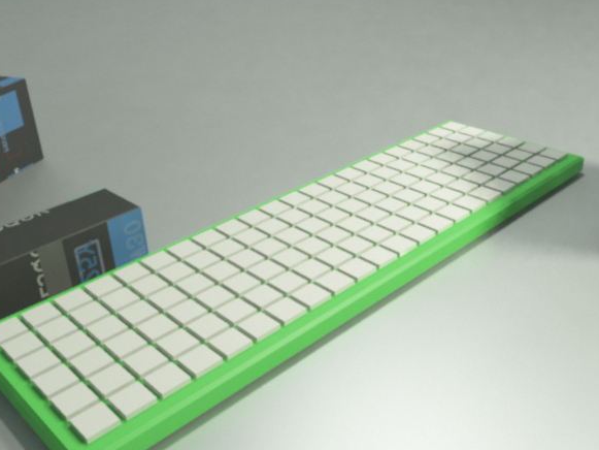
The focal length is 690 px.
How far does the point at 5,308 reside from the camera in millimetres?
402

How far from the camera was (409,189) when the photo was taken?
49.9 centimetres

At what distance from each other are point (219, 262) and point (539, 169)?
0.255 m

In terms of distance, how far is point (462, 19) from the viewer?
104.6 centimetres

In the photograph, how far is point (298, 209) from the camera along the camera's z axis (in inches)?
18.86

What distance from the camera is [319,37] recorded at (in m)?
0.981

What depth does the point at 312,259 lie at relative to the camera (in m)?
0.417

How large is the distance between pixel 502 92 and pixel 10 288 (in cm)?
53.6

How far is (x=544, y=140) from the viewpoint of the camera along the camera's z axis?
1.994ft

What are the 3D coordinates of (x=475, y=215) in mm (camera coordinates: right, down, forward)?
(119, -7, 463)

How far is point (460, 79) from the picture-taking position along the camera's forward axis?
0.776m

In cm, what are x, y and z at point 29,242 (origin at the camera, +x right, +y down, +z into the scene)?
(-16.1, 1.0, 41.2)

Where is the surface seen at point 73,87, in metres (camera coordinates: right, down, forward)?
(-0.267, -0.163, 0.817)

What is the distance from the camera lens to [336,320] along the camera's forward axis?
37.9 cm
